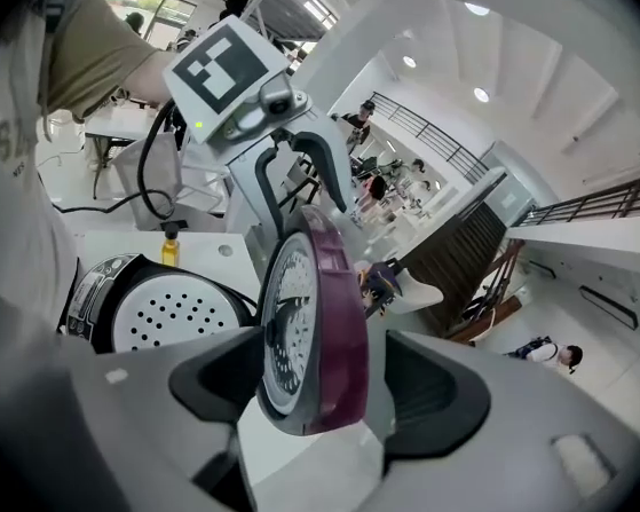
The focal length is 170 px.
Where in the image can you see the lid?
(339, 313)

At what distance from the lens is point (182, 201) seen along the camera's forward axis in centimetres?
97.6

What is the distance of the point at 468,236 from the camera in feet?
9.572

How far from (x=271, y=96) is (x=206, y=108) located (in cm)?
4.8

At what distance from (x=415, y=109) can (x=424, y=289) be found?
6564mm

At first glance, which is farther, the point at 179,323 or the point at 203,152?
the point at 203,152

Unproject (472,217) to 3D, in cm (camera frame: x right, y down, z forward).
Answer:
(352.3, -86.0, 309.6)

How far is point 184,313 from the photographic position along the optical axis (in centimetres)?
29.8

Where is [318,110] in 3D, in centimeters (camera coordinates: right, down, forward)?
(-0.2, -13.1, 12.6)

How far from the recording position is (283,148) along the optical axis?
0.986 m

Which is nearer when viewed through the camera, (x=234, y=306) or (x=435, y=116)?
(x=234, y=306)

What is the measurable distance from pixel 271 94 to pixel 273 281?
27.0 centimetres

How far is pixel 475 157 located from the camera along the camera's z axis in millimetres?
3457

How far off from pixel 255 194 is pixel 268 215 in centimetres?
2.4

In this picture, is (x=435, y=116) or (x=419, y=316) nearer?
(x=419, y=316)

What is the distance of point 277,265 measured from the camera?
29.5 cm

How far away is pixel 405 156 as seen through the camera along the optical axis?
4.679m

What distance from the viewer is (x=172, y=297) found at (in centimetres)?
29.8
